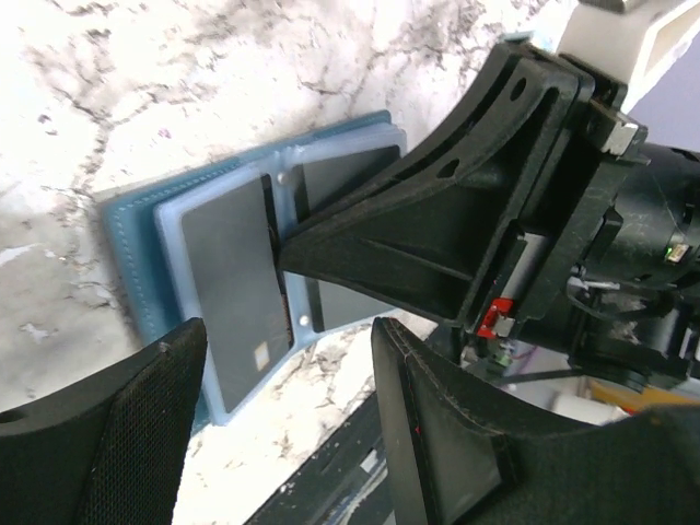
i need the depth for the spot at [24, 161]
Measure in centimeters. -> 12.8 centimeters
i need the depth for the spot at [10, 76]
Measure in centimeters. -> 12.1 centimeters
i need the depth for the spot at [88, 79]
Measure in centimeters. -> 13.7 centimeters
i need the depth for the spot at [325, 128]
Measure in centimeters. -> 22.2 centimeters
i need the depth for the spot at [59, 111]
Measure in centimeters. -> 13.2 centimeters
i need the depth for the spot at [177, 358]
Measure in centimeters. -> 11.0 centimeters
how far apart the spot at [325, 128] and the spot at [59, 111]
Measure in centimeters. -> 11.7 centimeters
